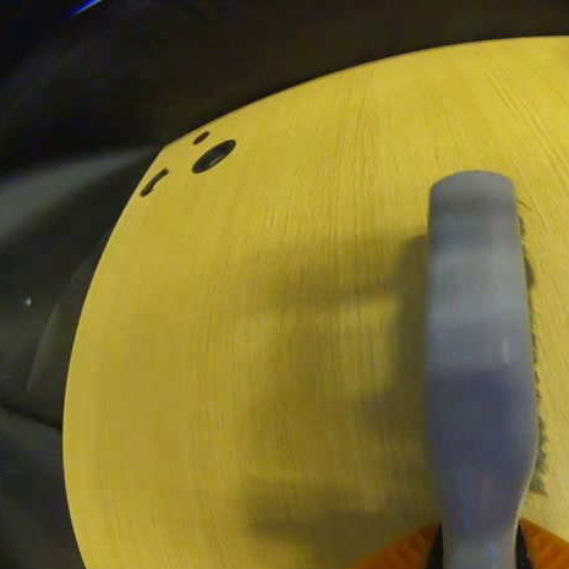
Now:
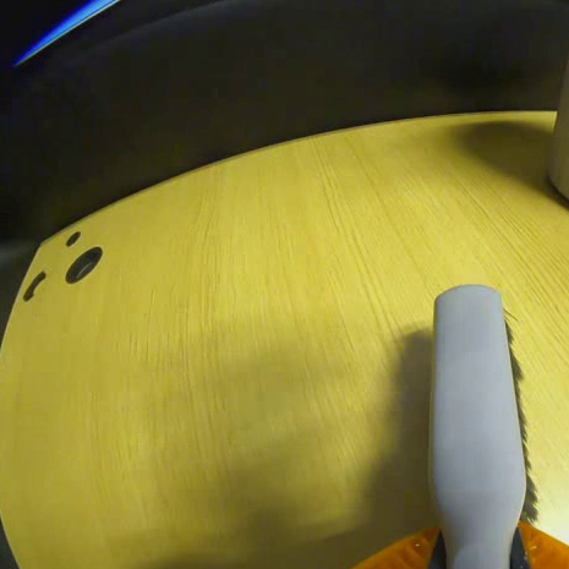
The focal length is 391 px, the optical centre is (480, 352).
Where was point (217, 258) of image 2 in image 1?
[385, 141]
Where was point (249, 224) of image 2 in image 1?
[420, 112]
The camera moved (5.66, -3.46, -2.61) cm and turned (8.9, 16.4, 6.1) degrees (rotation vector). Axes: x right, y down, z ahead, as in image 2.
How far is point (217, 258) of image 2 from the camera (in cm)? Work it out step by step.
Same point in image 1: (385, 141)
Lens distortion: too large to triangulate
Depth ≈ 23.8 cm
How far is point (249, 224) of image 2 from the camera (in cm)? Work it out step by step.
Same point in image 1: (420, 112)
Lens distortion: too large to triangulate
Depth ≈ 26.0 cm
